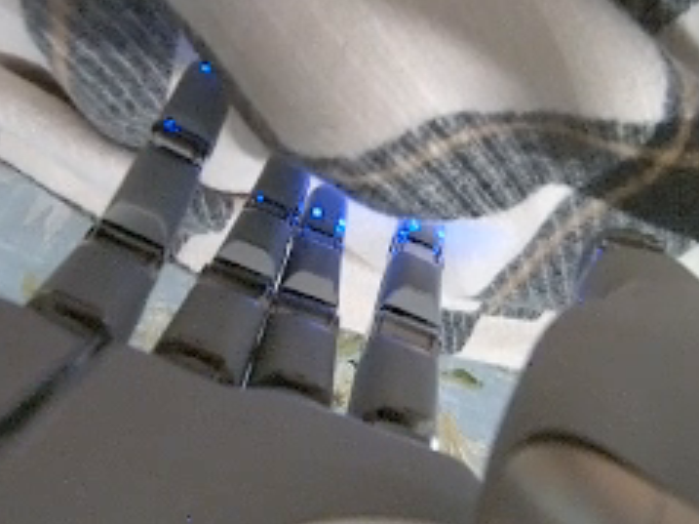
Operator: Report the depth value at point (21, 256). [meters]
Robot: 0.420 meters
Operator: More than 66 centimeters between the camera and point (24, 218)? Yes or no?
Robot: No
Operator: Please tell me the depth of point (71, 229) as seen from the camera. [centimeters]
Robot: 43.7 centimeters
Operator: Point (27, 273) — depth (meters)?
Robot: 0.422 meters
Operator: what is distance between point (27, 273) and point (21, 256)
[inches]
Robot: 0.4 inches
